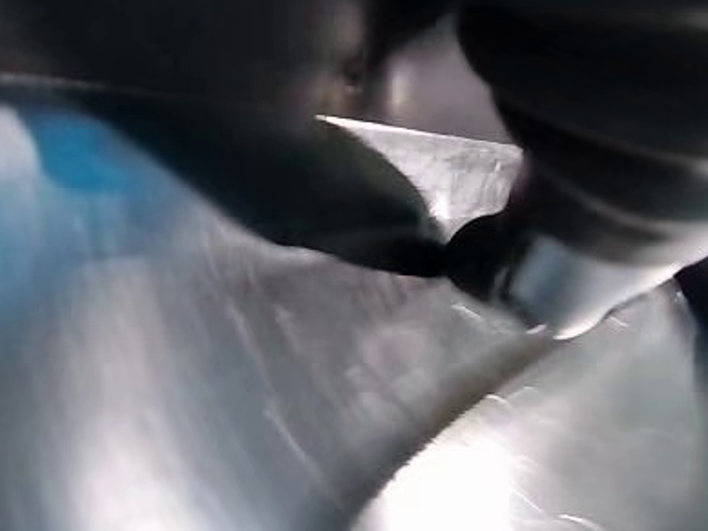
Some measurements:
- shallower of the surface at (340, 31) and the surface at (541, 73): The surface at (541, 73)
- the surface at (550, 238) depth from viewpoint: 0.074 metres
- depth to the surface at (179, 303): 0.090 metres
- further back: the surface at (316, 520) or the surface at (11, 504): The surface at (316, 520)
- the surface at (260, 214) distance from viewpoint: 0.102 metres
